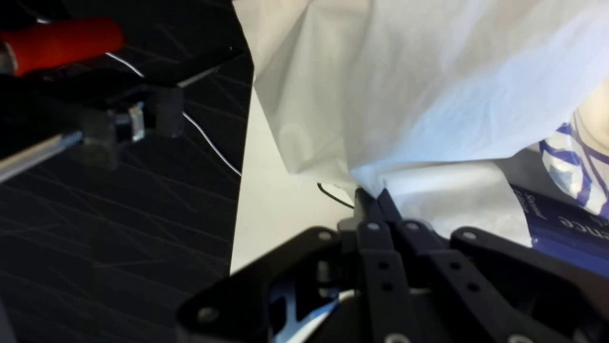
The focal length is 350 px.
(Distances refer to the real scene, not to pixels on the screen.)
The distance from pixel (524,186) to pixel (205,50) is 36 inches.
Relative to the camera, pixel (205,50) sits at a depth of 37 inches.
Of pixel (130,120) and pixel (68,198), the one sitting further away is pixel (68,198).
